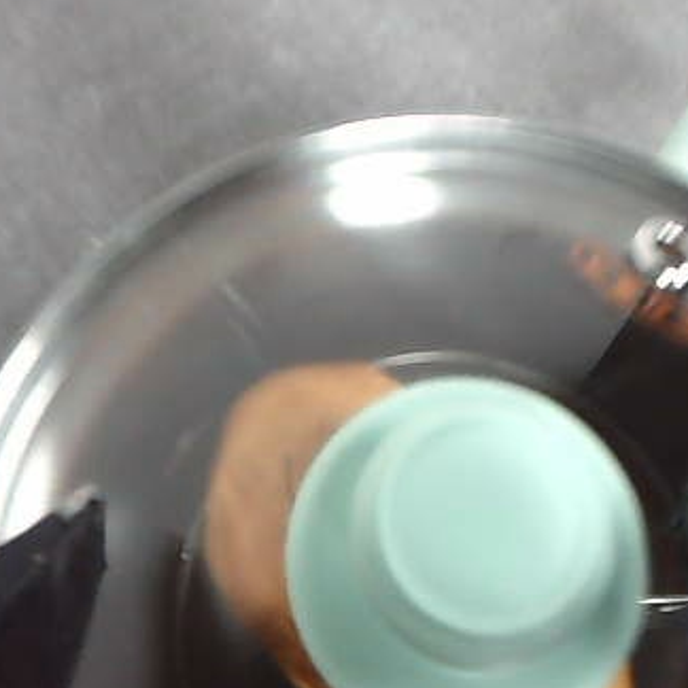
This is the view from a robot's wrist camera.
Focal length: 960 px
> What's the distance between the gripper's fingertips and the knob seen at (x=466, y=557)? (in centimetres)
Around 1.3 centimetres to the knob seen at (x=466, y=557).
